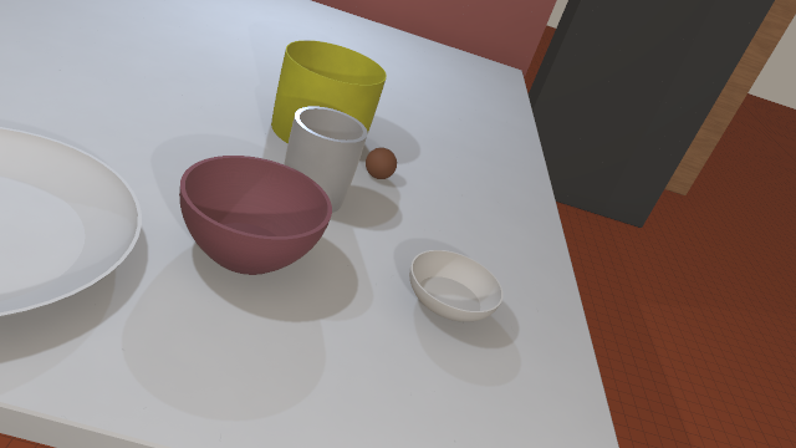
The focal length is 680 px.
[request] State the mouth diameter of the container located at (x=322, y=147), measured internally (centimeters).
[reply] 7.0 cm
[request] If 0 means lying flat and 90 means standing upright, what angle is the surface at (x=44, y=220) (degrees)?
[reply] 0 deg
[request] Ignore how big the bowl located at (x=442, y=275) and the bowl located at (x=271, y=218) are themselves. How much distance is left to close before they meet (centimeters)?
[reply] 9.2 cm
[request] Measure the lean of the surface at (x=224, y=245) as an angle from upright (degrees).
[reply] 15 deg
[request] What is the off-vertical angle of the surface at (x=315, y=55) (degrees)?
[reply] 0 deg
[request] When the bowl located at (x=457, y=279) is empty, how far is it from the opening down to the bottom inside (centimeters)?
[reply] 2.4 cm
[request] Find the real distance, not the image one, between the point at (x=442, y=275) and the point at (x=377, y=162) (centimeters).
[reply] 19.5 cm
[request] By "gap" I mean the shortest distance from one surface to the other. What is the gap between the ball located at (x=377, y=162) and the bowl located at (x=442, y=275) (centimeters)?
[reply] 17.3 cm
